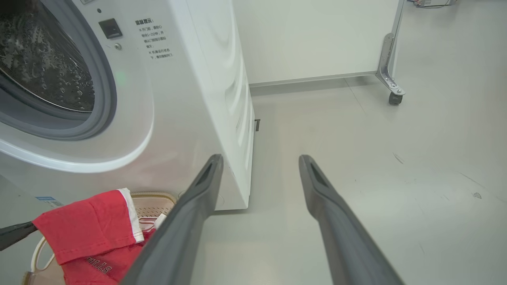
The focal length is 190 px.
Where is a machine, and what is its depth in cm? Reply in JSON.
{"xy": [125, 101], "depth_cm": 29.9}
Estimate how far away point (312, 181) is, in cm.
9.0
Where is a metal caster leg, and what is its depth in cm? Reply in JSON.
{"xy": [382, 72], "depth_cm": 80.4}
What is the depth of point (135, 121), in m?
0.323
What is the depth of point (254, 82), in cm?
87.9
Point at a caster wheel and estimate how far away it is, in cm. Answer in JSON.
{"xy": [395, 98], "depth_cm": 71.9}
